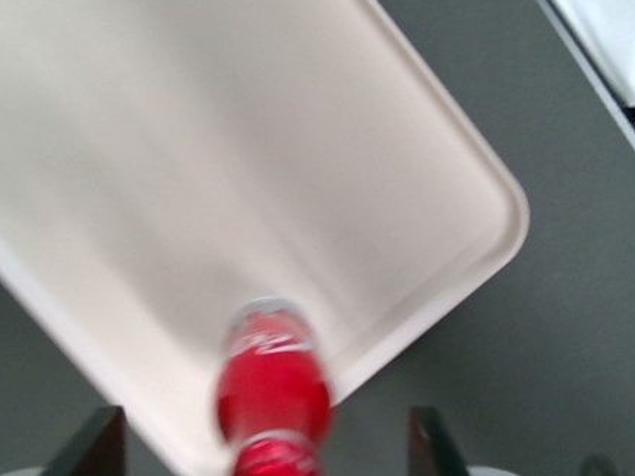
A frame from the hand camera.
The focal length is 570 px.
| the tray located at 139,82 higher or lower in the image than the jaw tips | higher |
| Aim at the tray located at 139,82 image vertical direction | up |
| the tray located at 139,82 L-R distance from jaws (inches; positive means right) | -3.2 |
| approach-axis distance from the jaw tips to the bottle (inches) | 2.7 |
